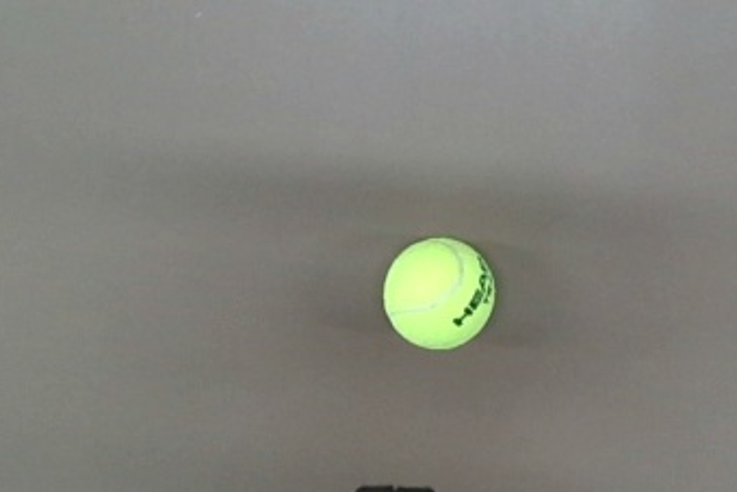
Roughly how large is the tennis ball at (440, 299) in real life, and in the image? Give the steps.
Real span ≈ 6.2 cm
Edge pixels: (440, 239), (440, 350)
Span in the image = 350 − 239 = 111 px
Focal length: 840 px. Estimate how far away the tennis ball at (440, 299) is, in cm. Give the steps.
Distance from the camera = focal length × real span ÷ span in the image = 840 × 6.2 ÷ 111 = 46.9 cm
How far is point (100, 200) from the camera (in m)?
0.525
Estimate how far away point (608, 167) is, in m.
0.511
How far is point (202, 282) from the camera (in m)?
0.535
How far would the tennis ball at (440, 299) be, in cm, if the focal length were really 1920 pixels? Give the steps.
Distance from the camera = focal length × real span ÷ span in the image = 1920 × 6.2 ÷ 111 = 107.2 cm
